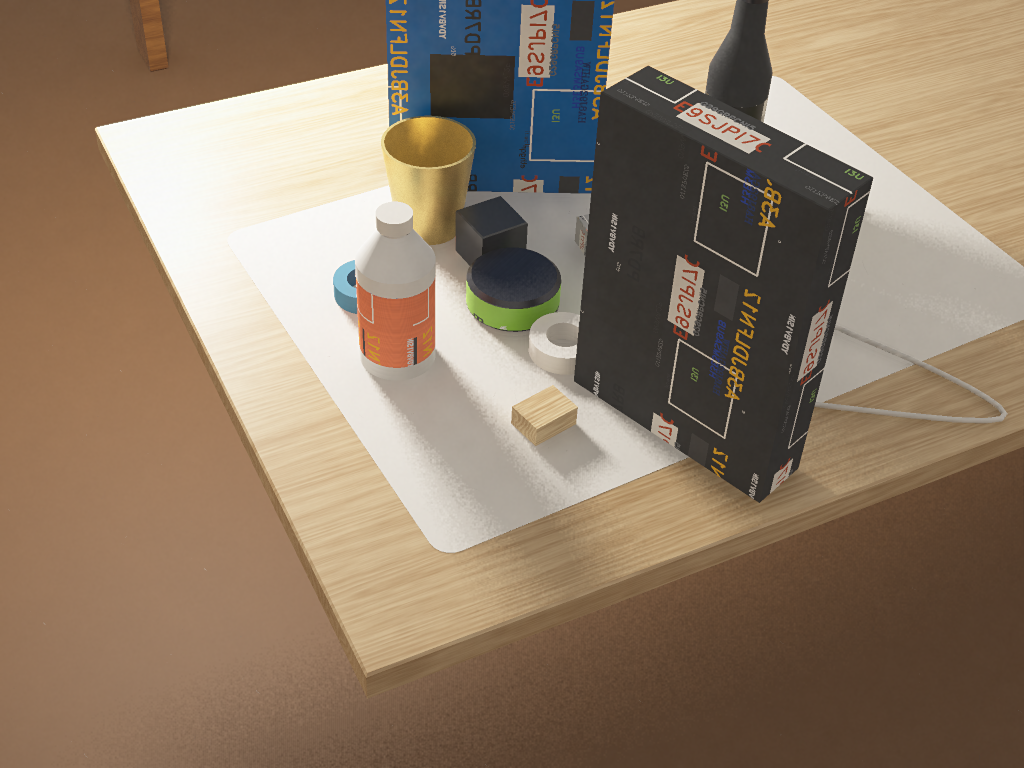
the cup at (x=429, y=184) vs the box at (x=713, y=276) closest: The box.
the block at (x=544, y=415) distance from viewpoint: 1.2 m.
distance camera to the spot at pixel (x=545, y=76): 1.3 m.
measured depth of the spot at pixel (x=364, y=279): 1.1 m.
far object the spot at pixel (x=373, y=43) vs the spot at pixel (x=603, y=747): The spot at pixel (x=373, y=43).
